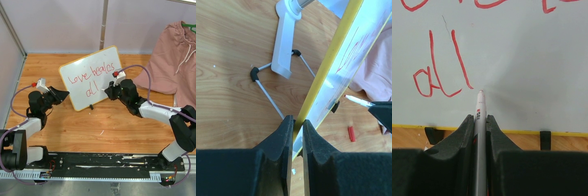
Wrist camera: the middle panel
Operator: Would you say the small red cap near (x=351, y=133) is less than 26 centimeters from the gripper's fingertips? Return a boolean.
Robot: False
